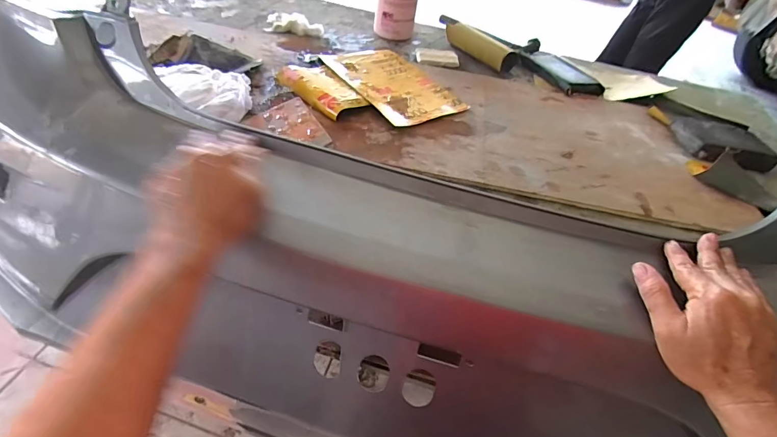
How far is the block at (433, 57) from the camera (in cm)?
70.0
